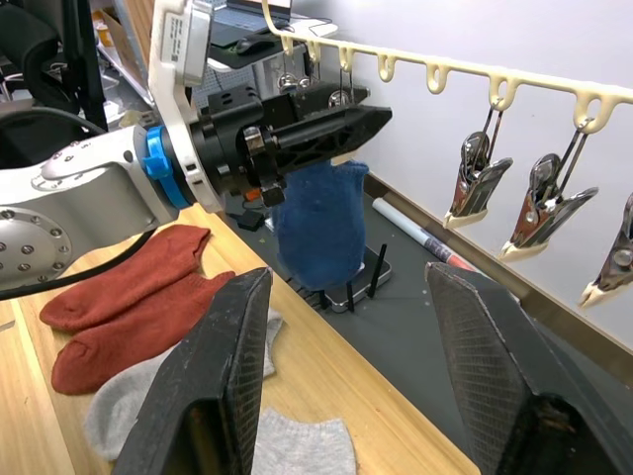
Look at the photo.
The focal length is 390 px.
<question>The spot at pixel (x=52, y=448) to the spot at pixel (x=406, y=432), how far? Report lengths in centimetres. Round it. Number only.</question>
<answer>29</answer>
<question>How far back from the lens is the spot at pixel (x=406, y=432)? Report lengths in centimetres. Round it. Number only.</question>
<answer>30</answer>
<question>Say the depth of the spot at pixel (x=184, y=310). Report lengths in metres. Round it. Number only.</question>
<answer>0.40</answer>
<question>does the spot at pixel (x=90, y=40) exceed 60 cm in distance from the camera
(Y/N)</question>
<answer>Y.</answer>
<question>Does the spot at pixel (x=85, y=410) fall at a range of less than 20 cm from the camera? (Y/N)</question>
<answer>N.</answer>
